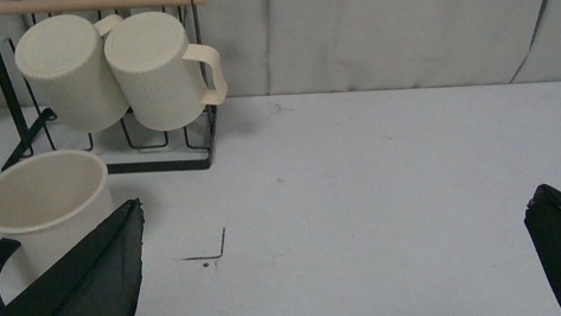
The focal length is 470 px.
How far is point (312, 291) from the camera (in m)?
0.38
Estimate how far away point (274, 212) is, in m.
0.46
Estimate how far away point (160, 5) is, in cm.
48.1
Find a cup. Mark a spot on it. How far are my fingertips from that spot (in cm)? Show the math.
Where the fingertips would meet: pixel (315, 202), depth ≈ 10.0 cm
Cup: pixel (42, 204), depth ≈ 40.7 cm
Ahead = object depth − fingertip depth = 40.7 − 10.0 = 30.7 cm
Right of the fingertips ≈ -21.3 cm
Down from the fingertips ≈ 7.2 cm
Distance = √(ahead² + right² + down²) = √(30.7² + (-21.3)² + 7.2²) = 38.1 cm
